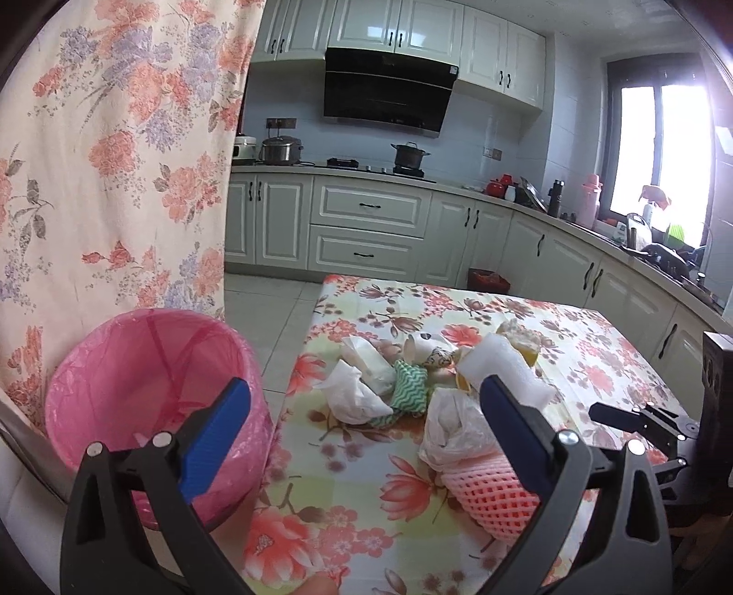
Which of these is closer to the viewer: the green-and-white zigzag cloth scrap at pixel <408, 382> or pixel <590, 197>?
green-and-white zigzag cloth scrap at pixel <408, 382>
